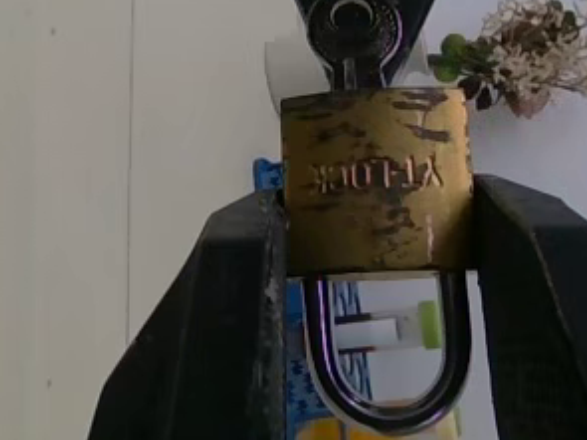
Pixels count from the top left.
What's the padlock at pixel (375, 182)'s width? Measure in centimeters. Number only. 2.4
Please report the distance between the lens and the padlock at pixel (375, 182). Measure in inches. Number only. 3.9
